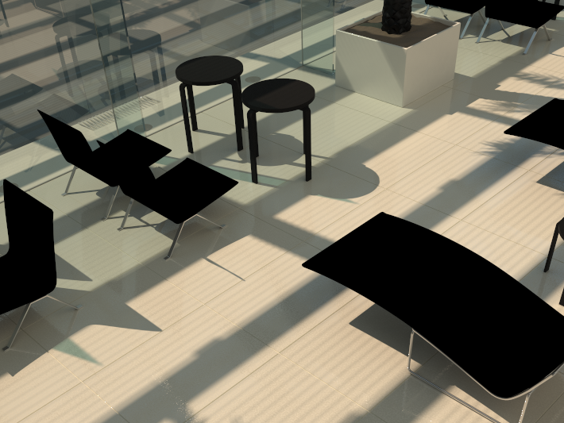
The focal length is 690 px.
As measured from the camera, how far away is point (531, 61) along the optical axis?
9.08 m

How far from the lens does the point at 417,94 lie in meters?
8.28

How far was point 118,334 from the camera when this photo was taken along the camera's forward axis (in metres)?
5.09

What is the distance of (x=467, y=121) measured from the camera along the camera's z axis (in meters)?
7.78

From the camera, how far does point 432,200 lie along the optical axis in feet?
21.3

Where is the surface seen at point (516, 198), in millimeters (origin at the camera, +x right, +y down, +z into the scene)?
(2117, -99, 6441)

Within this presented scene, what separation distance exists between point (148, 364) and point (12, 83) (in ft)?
10.4

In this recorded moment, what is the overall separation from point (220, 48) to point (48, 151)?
7.69 feet

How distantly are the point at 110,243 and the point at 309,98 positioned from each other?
7.27ft

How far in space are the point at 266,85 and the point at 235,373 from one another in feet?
10.3

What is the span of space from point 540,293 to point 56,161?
4.73 metres

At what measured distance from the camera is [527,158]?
23.2 feet

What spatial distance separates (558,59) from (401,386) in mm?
6026

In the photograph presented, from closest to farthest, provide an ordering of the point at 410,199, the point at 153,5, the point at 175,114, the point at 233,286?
1. the point at 233,286
2. the point at 410,199
3. the point at 153,5
4. the point at 175,114

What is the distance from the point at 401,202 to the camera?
21.2ft

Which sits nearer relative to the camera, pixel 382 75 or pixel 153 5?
pixel 153 5

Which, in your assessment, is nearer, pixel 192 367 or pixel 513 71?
pixel 192 367

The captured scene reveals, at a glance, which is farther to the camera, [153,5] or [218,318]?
[153,5]

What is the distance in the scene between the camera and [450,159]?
280 inches

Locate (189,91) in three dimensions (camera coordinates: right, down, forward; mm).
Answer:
(-985, -1241, 7678)

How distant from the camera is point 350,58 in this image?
842cm

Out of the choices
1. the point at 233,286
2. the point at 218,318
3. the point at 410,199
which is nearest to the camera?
the point at 218,318

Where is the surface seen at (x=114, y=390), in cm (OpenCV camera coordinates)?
(-115, 121, 460)
